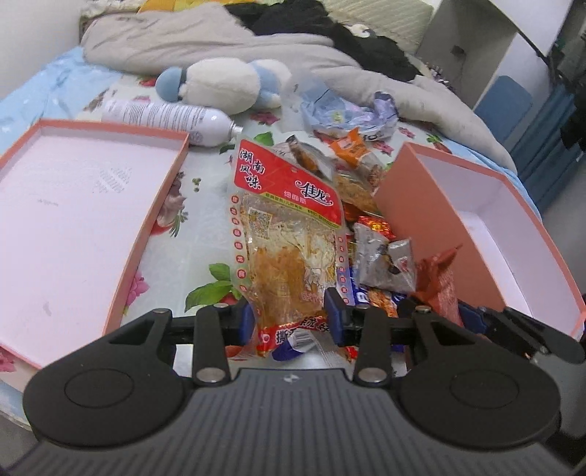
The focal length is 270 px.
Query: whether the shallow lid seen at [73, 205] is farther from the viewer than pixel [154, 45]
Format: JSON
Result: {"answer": false}
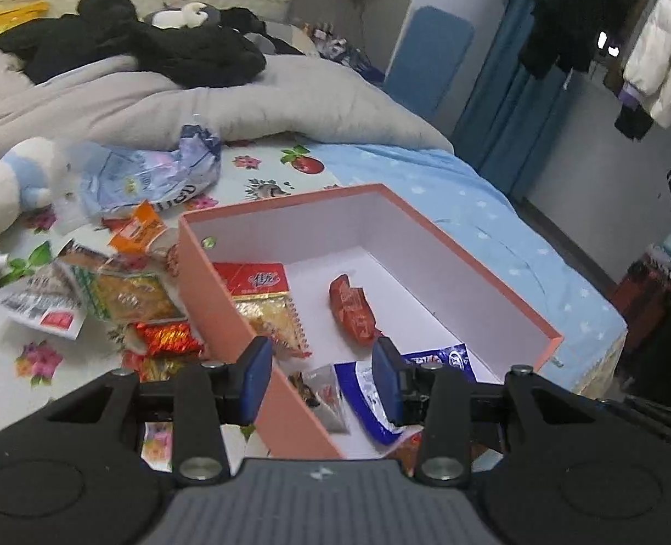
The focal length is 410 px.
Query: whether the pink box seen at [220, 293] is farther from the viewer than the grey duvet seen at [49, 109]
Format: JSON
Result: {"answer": false}
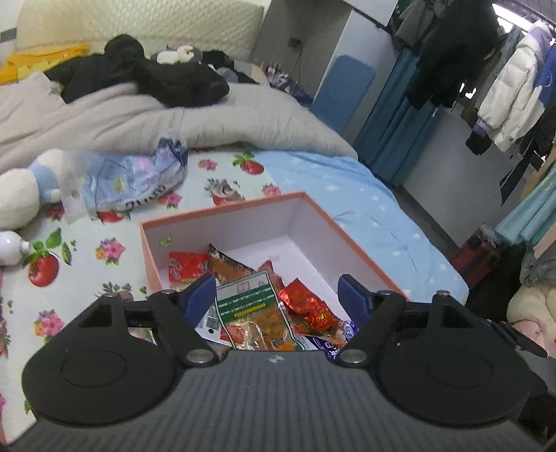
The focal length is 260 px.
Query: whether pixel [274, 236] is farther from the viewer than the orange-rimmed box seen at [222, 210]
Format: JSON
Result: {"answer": true}
